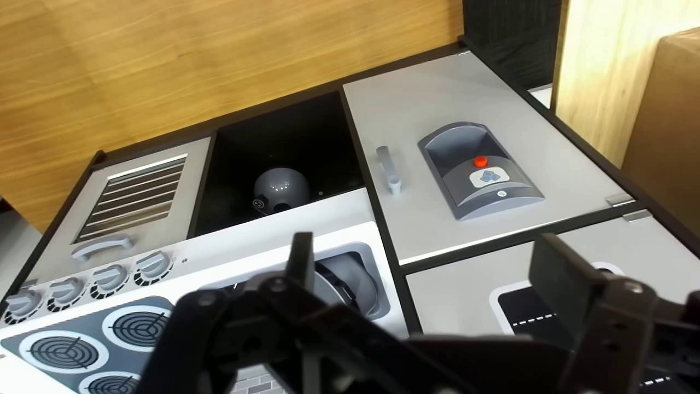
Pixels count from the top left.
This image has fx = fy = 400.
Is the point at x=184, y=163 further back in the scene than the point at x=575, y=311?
yes
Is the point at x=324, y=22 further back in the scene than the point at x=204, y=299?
yes
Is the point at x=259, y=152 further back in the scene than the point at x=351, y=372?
yes
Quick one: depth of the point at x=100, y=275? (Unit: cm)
60.4 cm
